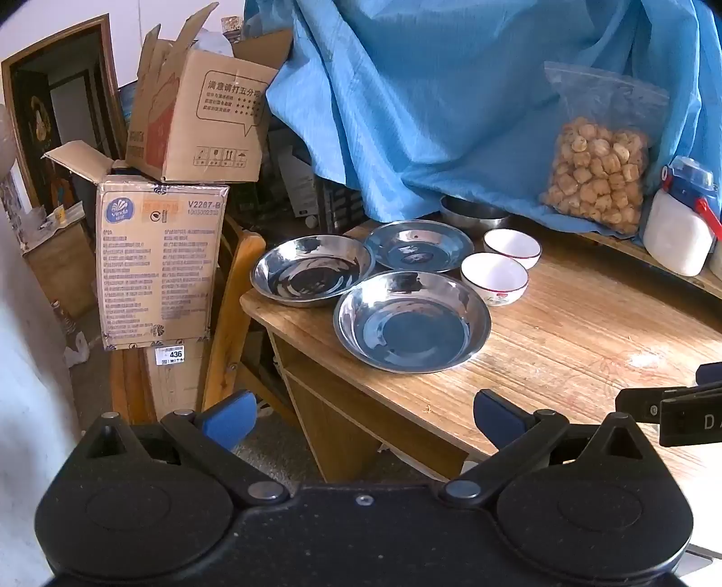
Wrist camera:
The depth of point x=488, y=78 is 16 inches.
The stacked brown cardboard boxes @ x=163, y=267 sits 18 inches from the camera.
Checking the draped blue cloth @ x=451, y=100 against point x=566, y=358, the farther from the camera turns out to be the draped blue cloth @ x=451, y=100.
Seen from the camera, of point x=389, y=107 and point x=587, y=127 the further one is point x=389, y=107.
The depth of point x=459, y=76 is 17 inches.
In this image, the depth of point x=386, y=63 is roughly 17 inches.
